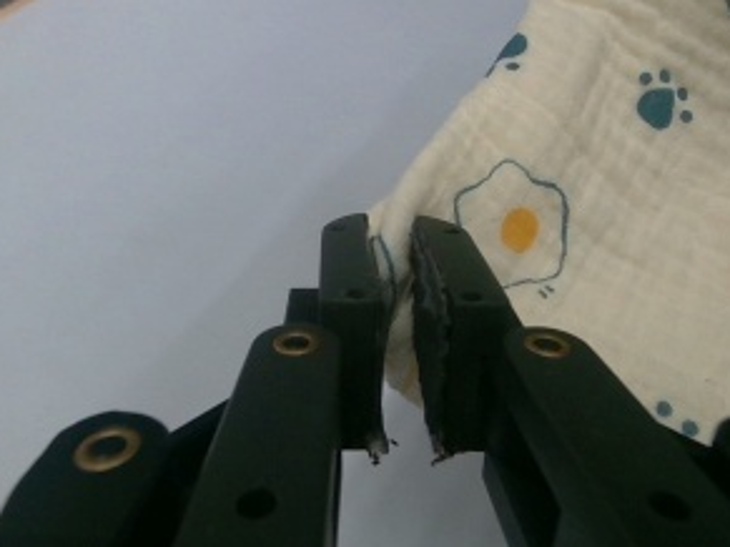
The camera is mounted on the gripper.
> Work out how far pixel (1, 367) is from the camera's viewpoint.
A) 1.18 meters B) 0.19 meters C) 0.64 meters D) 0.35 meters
B
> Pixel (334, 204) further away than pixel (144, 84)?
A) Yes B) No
B
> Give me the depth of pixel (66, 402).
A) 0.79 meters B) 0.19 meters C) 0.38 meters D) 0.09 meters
B
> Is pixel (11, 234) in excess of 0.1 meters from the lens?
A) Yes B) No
A
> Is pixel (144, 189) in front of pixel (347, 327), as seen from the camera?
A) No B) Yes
A
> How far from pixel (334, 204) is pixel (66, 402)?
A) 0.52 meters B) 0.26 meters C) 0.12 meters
C
